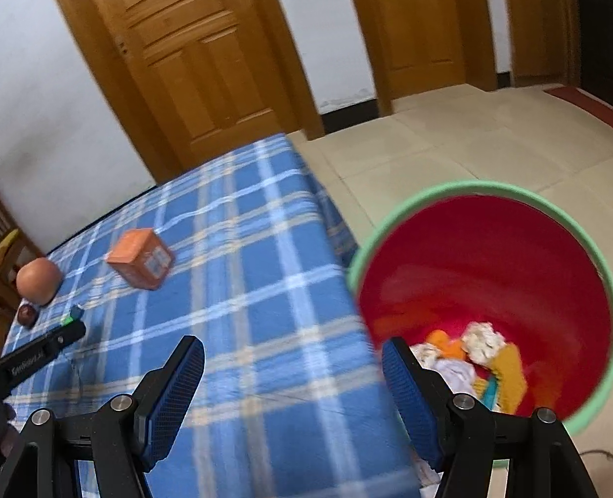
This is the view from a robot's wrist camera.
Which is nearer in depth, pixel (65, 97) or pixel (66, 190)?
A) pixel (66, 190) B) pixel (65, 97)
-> B) pixel (65, 97)
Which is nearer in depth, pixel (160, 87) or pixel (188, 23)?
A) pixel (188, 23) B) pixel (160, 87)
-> A) pixel (188, 23)
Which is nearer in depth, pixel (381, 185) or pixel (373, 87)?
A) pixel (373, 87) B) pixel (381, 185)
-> B) pixel (381, 185)
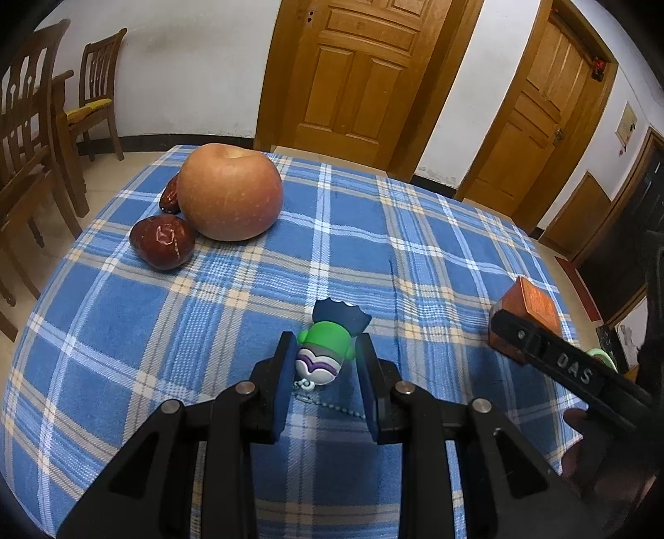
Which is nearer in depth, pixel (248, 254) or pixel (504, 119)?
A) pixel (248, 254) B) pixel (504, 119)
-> A) pixel (248, 254)
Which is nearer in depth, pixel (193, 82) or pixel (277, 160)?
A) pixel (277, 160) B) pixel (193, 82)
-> A) pixel (277, 160)
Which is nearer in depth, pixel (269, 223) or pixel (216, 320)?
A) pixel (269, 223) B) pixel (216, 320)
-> B) pixel (216, 320)
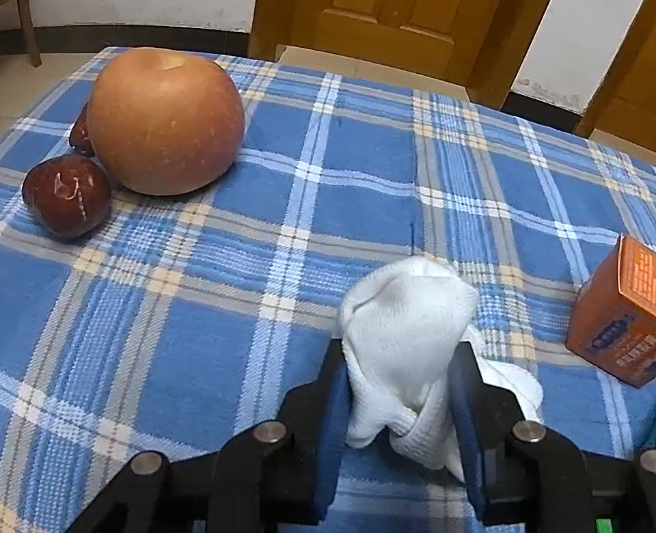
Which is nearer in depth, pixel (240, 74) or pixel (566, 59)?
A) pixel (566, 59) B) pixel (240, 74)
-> B) pixel (240, 74)
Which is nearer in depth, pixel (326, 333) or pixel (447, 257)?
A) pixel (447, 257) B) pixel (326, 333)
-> B) pixel (326, 333)
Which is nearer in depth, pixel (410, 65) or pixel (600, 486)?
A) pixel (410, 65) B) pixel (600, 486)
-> B) pixel (600, 486)
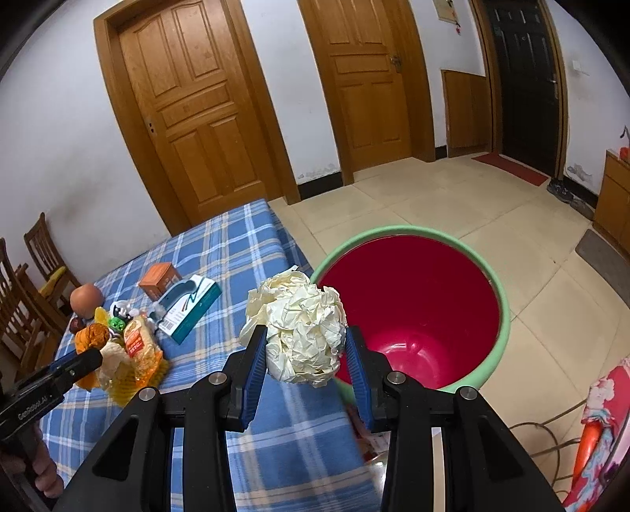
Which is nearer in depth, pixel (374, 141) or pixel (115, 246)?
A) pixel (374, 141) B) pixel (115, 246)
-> B) pixel (115, 246)
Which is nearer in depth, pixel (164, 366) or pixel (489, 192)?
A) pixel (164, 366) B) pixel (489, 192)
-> A) pixel (164, 366)
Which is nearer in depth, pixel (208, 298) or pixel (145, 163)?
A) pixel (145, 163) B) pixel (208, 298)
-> B) pixel (208, 298)
